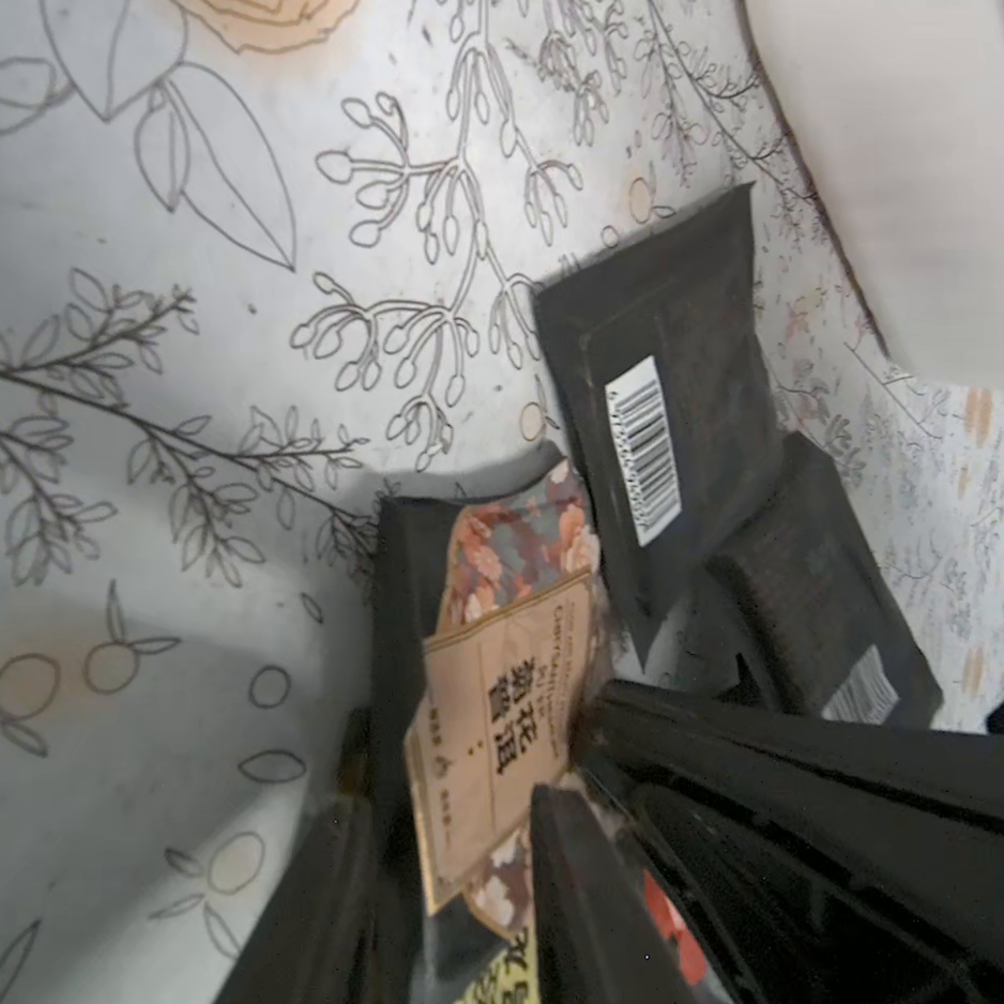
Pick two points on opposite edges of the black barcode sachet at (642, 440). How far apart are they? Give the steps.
Actual size ≈ 3.6 cm
Edge pixels: (628, 370), (661, 533)
Size in pixels = √((661 − 628)² + (533 − 370)²) = 166 px
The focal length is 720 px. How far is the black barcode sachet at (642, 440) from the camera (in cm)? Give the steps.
Distance = focal length × actual size / size in pixels = 720 × 3.6 / 166 = 15.6 cm
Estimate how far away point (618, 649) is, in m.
0.159
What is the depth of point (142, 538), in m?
0.087
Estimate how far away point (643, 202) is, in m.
0.157
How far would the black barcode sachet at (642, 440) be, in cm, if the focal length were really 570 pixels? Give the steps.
Distance = focal length × actual size / size in pixels = 570 × 3.6 / 166 = 12.4 cm
